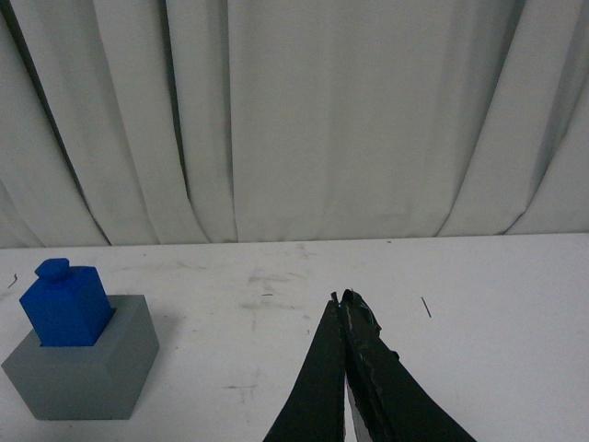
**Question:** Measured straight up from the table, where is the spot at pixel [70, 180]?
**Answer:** Roughly 13.4 centimeters

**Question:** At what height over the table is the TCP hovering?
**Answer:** Roughly 26.7 centimeters

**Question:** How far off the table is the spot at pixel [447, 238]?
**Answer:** Roughly 0.0 centimeters

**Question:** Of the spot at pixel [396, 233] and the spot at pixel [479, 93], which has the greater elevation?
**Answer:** The spot at pixel [479, 93]

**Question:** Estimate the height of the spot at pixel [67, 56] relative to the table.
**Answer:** Roughly 30.2 centimeters

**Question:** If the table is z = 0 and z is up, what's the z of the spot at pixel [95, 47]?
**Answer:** Roughly 31.2 centimeters

